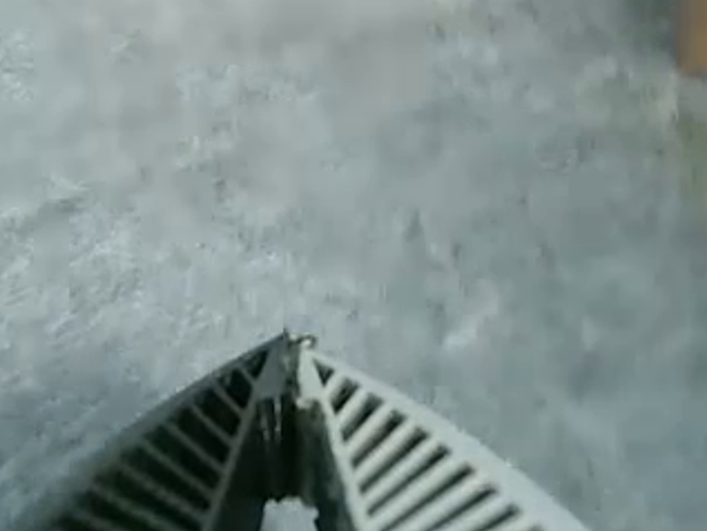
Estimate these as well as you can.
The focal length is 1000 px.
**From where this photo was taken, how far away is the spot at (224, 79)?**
~0.223 metres

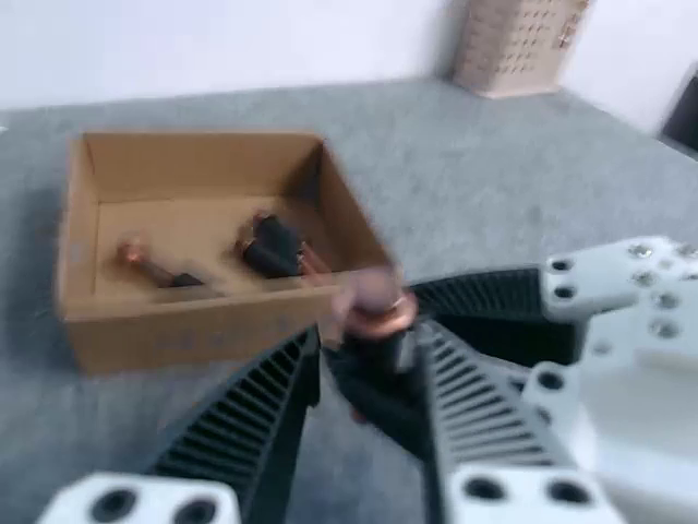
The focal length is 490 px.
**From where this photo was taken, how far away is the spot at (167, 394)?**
~0.224 metres

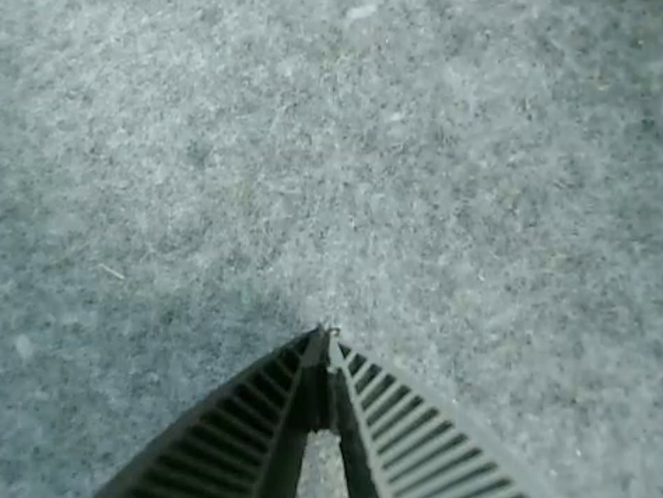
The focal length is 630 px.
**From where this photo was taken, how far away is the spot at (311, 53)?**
~0.144 metres

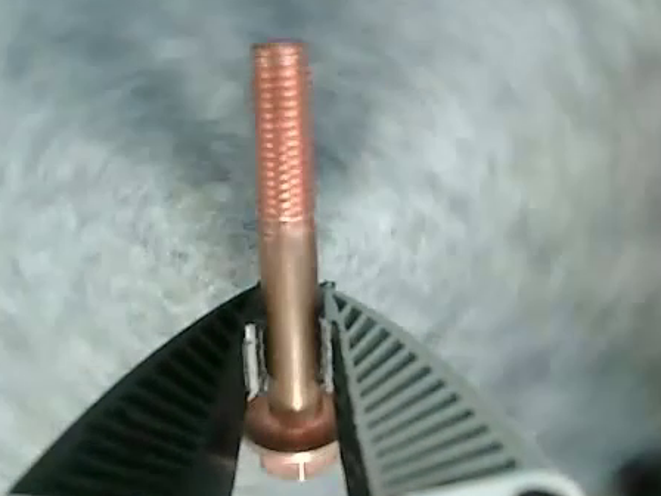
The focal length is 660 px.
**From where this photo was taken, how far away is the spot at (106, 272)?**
~0.140 metres

